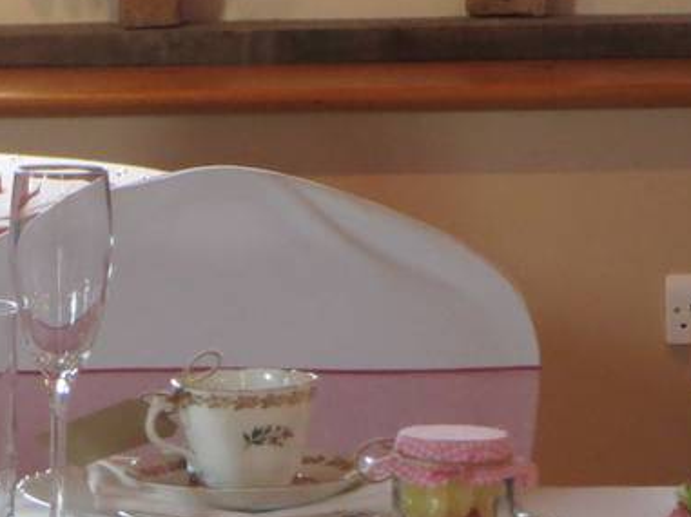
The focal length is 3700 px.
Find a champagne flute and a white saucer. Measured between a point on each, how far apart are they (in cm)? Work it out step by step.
Champagne flute: at (60, 305), depth: about 191.4 cm
White saucer: at (200, 496), depth: about 204.0 cm
Offset across the image: about 13.5 cm
Depth offset = 204.0 - 191.4 = 12.6 cm
Straight-line distance = sqrt(offset across the image^2 + depth offset^2) = sqrt(13.5^2 + 12.6^2) = 18.5 cm
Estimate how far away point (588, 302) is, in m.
4.36
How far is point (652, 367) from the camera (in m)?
4.35
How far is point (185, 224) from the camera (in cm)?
246.8
